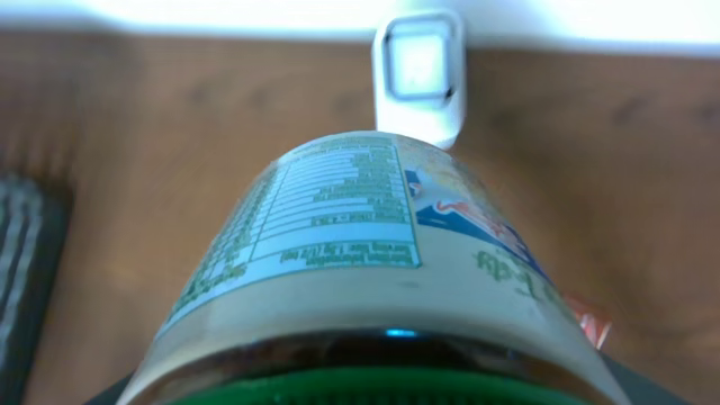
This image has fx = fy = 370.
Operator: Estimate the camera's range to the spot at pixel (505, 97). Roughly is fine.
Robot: 18 inches
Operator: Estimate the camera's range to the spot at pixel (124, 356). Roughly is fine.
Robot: 16 inches
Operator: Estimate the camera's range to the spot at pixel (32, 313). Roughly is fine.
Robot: 16 inches
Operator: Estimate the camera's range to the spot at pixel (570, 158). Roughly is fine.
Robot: 17 inches
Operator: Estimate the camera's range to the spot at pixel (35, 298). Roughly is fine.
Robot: 16 inches
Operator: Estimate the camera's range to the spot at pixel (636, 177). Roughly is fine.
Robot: 16 inches
